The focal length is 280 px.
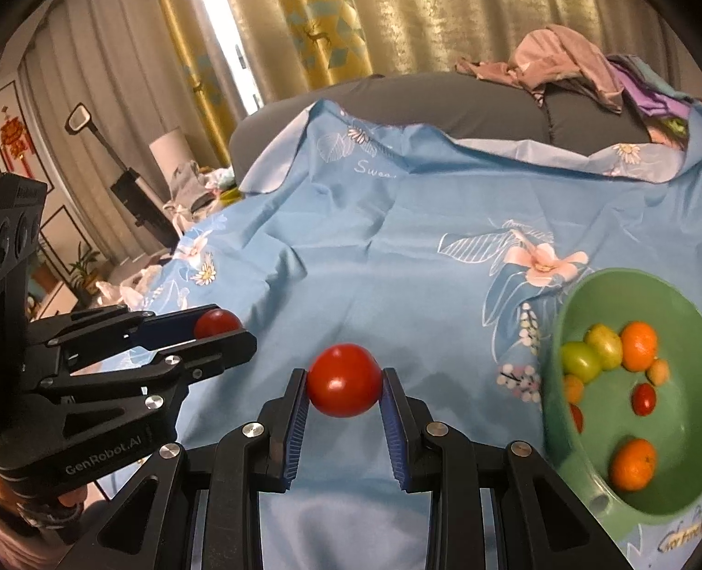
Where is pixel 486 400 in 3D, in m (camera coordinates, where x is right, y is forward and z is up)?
(0.104, 0.186, -0.086)

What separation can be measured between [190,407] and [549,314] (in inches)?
13.85

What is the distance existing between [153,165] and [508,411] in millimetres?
1647

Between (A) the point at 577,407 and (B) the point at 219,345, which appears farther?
(A) the point at 577,407

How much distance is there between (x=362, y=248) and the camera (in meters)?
0.339

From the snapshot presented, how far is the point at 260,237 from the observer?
425 mm

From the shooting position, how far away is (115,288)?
722 mm

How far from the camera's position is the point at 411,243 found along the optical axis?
0.324 m

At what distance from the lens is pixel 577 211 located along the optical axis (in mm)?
328

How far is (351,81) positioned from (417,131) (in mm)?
265

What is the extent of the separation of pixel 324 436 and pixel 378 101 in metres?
0.583

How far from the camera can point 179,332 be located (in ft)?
0.450

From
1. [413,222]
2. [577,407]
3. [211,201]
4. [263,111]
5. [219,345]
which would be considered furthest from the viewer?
[211,201]

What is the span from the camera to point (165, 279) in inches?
17.19

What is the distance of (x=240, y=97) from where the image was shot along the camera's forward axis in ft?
2.824

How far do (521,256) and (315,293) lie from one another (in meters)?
0.240

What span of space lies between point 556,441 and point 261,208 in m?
0.542

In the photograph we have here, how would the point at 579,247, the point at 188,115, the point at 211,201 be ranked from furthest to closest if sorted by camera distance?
the point at 188,115
the point at 211,201
the point at 579,247

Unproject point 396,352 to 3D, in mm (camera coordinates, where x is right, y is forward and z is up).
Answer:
(42, 255, -62)

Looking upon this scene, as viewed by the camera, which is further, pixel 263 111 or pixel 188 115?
pixel 188 115

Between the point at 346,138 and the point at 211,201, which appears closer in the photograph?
the point at 346,138

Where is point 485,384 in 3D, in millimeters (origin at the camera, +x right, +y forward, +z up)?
(111, 204, -80)

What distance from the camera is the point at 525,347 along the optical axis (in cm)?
18.6
